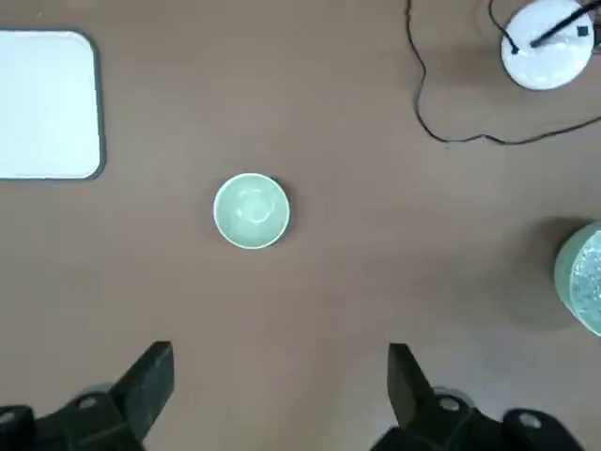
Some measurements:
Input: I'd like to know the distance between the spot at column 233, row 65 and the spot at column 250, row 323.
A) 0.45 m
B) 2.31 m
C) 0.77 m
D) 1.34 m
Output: A
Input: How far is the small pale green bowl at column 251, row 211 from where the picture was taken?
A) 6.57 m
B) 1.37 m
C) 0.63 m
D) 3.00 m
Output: C
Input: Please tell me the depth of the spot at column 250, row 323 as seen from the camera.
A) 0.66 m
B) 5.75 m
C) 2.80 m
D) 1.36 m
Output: A
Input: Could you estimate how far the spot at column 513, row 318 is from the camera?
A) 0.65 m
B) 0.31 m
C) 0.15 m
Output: A
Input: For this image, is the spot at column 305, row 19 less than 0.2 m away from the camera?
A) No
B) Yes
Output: A
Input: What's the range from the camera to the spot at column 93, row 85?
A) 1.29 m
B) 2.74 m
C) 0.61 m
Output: C
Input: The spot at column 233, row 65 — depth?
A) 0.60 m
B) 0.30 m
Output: A
